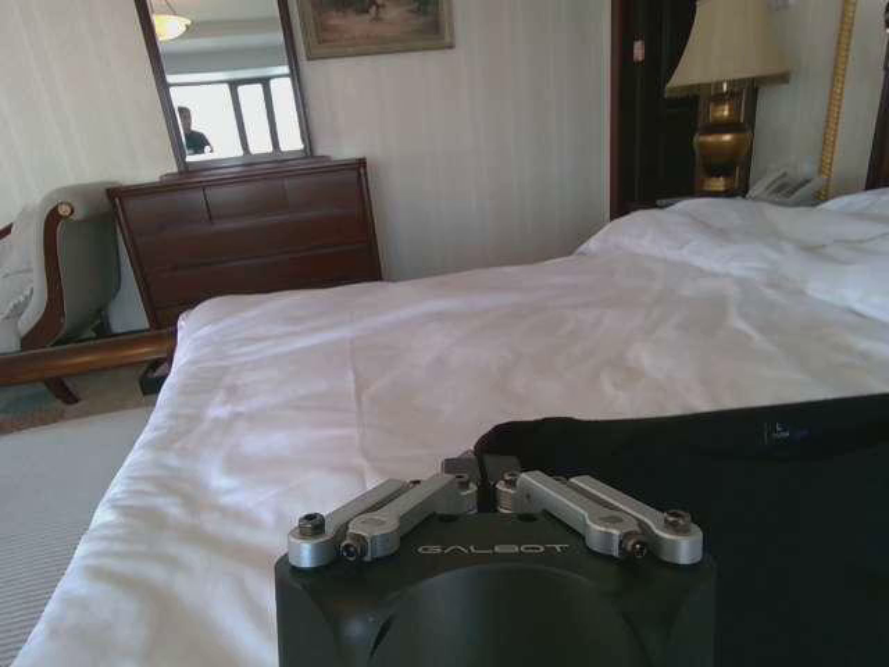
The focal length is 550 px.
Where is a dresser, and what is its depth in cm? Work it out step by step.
Location: (282, 225)
Edges: (131, 259), (371, 211)
Apparent size = √((371 - 131)² + (259 - 211)²) = 245 px
Real size ≈ 113.4 cm
Distance = focal length · real size / apparent size = 550 · 113.4 / 245 = 254.6 cm
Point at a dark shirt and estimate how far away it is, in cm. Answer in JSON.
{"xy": [196, 139], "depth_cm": 281.0}
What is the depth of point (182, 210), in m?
2.50
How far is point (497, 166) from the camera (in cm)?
326.3
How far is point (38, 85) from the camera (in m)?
2.61
